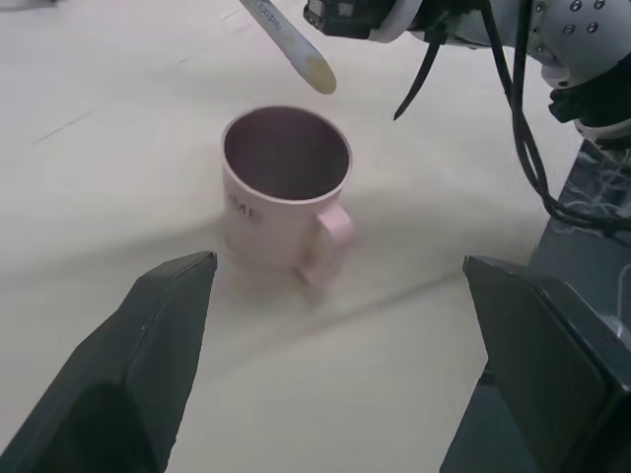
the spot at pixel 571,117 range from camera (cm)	26.6
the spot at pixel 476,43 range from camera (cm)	22.3
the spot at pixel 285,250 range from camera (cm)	27.1
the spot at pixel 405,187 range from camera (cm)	35.4
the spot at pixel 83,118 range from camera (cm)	34.6
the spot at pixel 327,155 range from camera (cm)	26.4
